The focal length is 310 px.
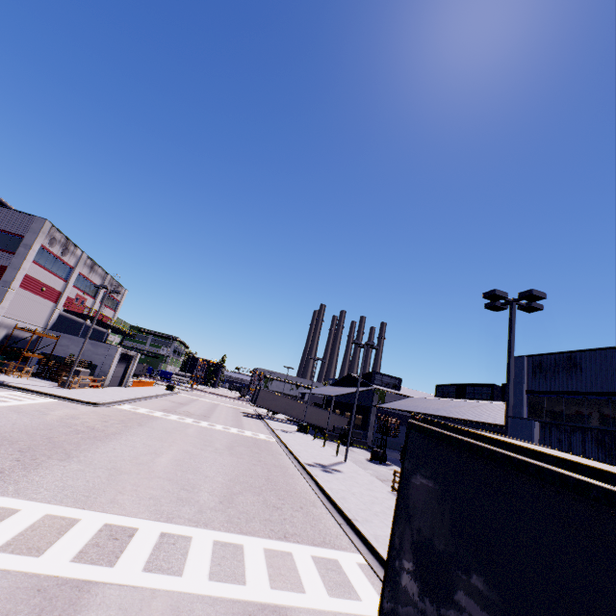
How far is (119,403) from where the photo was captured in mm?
28234

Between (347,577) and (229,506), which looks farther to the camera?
(229,506)

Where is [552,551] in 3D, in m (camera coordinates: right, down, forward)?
(1.82, 1.80, 2.29)

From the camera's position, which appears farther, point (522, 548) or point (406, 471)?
point (406, 471)

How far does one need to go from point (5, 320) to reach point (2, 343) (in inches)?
91.2

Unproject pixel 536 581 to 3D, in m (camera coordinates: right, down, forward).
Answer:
(1.73, 2.07, 2.33)

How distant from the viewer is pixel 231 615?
5836 mm

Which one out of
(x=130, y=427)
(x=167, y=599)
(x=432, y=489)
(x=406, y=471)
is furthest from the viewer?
(x=130, y=427)

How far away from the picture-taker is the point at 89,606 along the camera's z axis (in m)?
5.26

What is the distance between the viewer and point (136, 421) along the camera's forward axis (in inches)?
881

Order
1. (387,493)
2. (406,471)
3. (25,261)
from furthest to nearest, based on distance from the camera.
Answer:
(25,261), (387,493), (406,471)

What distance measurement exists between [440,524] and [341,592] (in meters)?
6.05

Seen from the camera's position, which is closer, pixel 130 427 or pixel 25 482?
pixel 25 482

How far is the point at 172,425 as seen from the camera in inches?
943

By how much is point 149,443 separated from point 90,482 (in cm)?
725

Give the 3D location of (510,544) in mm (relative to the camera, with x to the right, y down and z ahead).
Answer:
(1709, 1993, 2598)

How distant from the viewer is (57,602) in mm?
5199

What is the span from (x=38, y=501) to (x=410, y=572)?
9782 millimetres

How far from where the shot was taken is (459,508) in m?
3.21

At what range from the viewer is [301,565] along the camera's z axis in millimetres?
8203

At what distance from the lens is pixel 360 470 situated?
22.8m

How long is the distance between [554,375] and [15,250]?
149 ft

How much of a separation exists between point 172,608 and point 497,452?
6.55 meters
